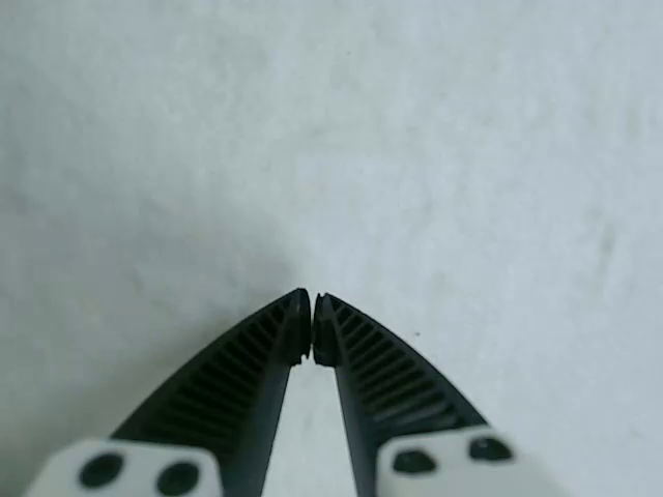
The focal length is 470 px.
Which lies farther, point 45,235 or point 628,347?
point 628,347

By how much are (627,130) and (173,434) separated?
18.4 cm

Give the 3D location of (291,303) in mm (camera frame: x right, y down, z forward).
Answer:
(-14, 15, 124)

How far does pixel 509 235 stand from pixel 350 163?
65 millimetres

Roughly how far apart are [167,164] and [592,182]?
15.0 centimetres

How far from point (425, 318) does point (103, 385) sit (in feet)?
0.34

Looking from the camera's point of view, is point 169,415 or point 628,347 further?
point 628,347

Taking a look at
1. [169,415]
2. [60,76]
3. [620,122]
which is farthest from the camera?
[620,122]

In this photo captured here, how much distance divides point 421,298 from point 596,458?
0.342 feet

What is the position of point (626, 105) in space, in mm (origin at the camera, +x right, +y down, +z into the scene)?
(107, -54, 177)

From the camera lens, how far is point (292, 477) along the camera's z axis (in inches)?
6.17

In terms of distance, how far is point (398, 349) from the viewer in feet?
0.34

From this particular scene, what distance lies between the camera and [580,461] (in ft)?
0.61

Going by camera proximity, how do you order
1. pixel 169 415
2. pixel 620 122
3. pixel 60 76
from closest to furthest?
pixel 169 415 < pixel 60 76 < pixel 620 122

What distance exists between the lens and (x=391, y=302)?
16.1cm

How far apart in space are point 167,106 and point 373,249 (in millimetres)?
78

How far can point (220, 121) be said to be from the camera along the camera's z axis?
0.14 metres

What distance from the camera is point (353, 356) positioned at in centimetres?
10.4

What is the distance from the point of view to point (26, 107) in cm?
13.0

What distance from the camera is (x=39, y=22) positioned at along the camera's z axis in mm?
129

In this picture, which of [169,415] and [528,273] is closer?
[169,415]

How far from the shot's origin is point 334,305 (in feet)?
0.41

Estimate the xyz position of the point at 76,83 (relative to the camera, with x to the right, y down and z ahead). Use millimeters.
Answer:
(-75, -47, 132)
